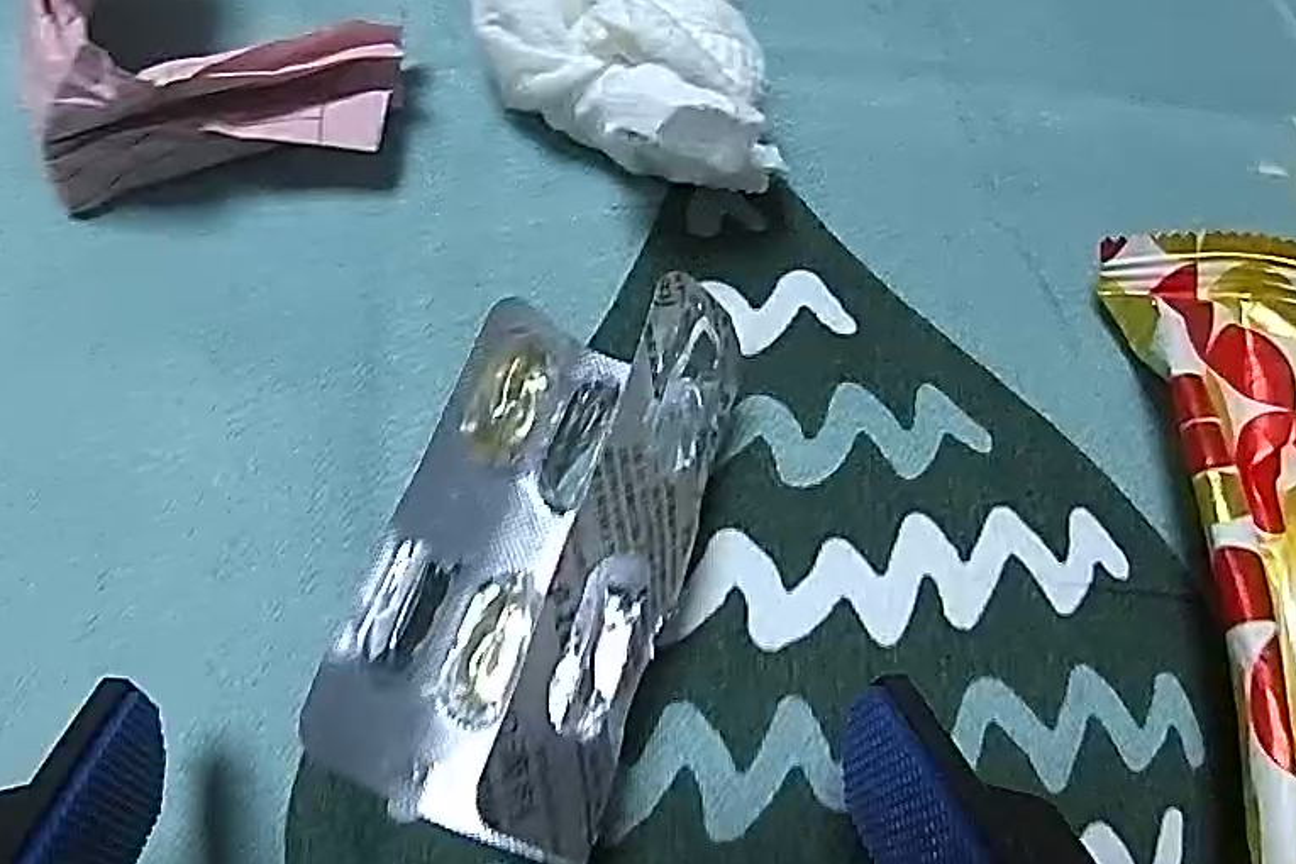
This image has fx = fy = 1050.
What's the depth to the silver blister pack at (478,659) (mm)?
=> Close to 134 millimetres.
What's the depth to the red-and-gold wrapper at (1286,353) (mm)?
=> Close to 145 millimetres.
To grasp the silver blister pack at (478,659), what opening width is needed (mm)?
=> Around 40 millimetres across.
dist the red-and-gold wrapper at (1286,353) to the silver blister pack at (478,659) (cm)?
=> It comes to 14.7 centimetres.
